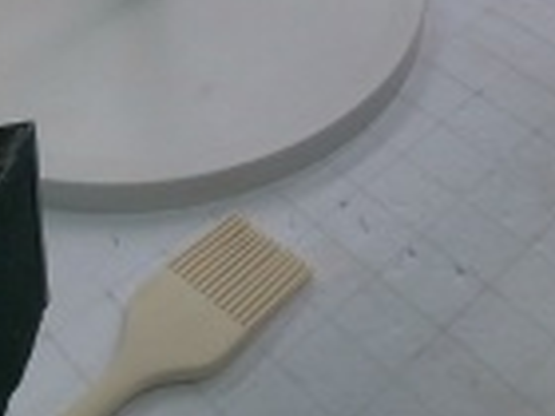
viewer distance to pixel 5,326	9.2 cm.
viewer distance to pixel 116,128	26.1 cm.
viewer distance to pixel 148,140	25.9 cm.
viewer distance to the brush at 212,303	23.3 cm.
viewer distance to pixel 549,85	29.1 cm.
viewer distance to pixel 140,350	22.4 cm.
